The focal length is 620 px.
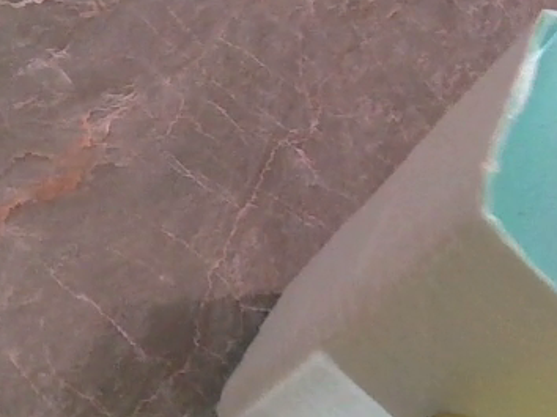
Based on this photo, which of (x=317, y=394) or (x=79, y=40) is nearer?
(x=317, y=394)

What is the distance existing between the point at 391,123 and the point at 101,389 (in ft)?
0.443

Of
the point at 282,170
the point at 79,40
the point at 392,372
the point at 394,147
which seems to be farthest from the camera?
the point at 394,147

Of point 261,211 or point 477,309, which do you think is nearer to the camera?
point 477,309

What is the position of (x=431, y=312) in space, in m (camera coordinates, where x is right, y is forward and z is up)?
(0.020, 0.080, -0.014)

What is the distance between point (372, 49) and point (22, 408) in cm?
16.7

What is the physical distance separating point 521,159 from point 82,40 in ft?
0.400

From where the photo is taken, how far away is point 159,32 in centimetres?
18.1

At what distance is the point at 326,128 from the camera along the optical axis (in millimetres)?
203

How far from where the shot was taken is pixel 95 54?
167 millimetres

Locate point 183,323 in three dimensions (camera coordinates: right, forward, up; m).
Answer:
(-0.024, 0.154, -0.029)

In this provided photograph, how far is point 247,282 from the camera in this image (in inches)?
6.60

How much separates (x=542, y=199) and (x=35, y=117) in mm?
118

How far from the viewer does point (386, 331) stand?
0.087 metres

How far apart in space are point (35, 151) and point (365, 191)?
10.2 cm

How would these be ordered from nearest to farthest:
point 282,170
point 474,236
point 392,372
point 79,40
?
point 474,236 → point 392,372 → point 79,40 → point 282,170

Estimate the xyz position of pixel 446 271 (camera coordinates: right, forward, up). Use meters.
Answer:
(0.020, 0.075, -0.008)

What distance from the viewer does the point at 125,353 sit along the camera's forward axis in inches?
5.65

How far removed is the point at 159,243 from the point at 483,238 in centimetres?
10.3

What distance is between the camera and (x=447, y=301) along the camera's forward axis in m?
0.078

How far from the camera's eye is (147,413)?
0.464 ft

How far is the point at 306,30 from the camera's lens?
21.4cm

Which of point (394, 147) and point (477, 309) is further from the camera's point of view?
point (394, 147)
